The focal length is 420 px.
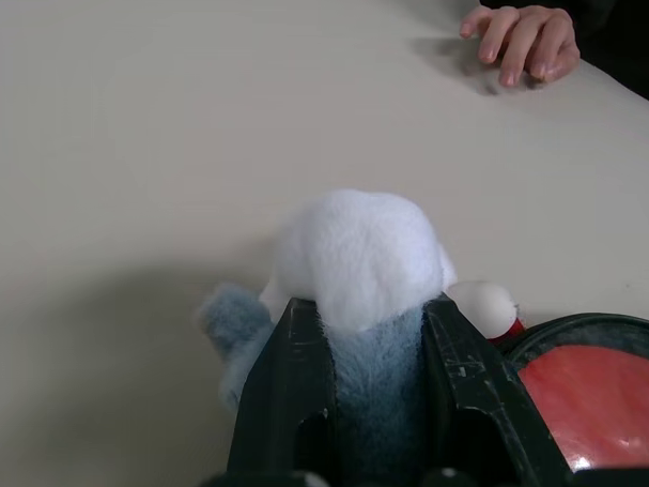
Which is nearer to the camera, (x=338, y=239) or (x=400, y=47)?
(x=338, y=239)

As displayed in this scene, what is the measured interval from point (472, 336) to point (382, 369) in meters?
0.016

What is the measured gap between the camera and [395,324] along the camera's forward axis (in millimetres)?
70

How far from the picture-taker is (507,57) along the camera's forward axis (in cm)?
33.0

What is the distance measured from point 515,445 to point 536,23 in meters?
0.365

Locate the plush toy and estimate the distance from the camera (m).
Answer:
(358,260), 0.075 m

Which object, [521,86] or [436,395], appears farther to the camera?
[521,86]

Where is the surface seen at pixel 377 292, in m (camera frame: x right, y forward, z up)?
(0.009, 0.072, -0.008)

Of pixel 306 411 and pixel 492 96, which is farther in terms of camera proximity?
pixel 492 96

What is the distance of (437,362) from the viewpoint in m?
0.064

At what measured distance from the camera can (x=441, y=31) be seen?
15.43 inches

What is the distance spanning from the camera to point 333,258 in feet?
0.252

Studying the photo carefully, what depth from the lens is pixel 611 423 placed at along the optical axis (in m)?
0.133

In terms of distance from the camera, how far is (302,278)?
8.2cm

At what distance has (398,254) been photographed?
75 millimetres

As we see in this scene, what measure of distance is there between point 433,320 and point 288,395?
2.7 cm

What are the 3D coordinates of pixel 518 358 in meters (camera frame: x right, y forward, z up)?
(0.061, 0.133, -0.036)

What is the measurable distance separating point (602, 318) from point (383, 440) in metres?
0.122
